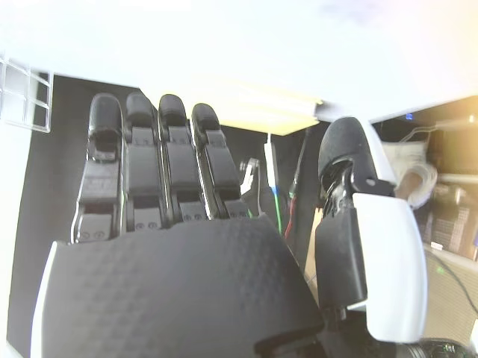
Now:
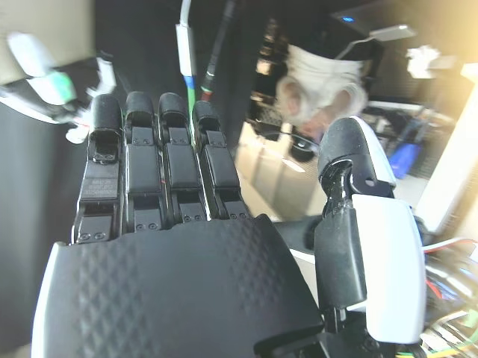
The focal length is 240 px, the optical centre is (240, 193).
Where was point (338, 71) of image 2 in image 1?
[403, 153]
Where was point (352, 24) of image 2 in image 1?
[412, 121]
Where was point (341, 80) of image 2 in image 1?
[407, 161]
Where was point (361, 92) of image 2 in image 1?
[430, 170]
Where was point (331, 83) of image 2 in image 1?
[395, 165]
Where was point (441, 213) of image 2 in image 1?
out of view
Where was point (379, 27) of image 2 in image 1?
[445, 119]
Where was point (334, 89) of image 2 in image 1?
[400, 171]
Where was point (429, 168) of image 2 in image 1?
out of view
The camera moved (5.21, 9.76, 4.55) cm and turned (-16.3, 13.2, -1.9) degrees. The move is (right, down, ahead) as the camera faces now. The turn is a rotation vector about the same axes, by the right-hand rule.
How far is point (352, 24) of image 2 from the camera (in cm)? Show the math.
Match in image 1: (412, 121)
Lens distortion: too large to triangulate
Estimated depth ≈ 75.8 cm
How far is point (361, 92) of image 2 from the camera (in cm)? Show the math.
Match in image 1: (430, 170)
Lens distortion: too large to triangulate
Estimated depth ≈ 125.4 cm
